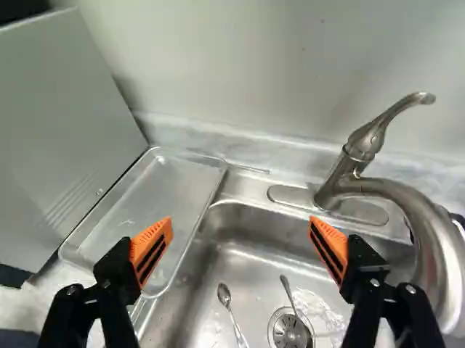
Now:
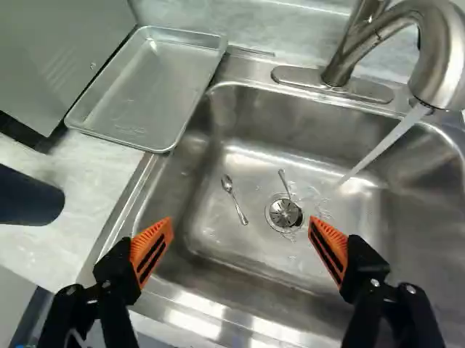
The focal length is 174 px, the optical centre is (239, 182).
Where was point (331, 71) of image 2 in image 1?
[324, 199]
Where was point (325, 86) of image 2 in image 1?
[318, 208]
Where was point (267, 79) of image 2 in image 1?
[264, 198]
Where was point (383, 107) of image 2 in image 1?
[377, 230]
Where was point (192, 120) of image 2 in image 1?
[190, 247]
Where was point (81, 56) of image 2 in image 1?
[89, 186]
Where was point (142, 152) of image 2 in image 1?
hidden
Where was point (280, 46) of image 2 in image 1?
[274, 165]
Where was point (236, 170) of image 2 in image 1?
[234, 276]
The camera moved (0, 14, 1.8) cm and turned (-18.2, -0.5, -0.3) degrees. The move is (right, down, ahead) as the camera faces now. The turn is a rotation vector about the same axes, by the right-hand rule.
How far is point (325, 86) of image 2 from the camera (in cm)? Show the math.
Match in image 1: (318, 208)
Lens distortion: small
Corrected for the turn = (318, 208) rotated by (18.2, 0.5, 0.3) degrees = (320, 153)
Disparity in y = 153 - 86 = 67 px
Pixels from centre = 153 - 182 = -29 px
Depth = (focal length * move down - pixels from centre * move ahead) / disparity = (174 * 14 - (-29) * 1.8) / 67 = (2436 - (-52.2)) / 67 = 2488.2 / 67 = 37.1 cm
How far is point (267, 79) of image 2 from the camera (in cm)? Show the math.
Match in image 1: (264, 198)
Lens distortion: small
Corrected for the turn = (264, 198) rotated by (18.2, 0.5, 0.3) degrees = (266, 142)
Disparity in y = 142 - 79 = 63 px
Pixels from centre = 142 - 182 = -40 px
Depth = (focal length * move down - pixels from centre * move ahead) / disparity = (174 * 14 - (-40) * 1.8) / 63 = (2436 - (-72)) / 63 = 2508 / 63 = 39.8 cm
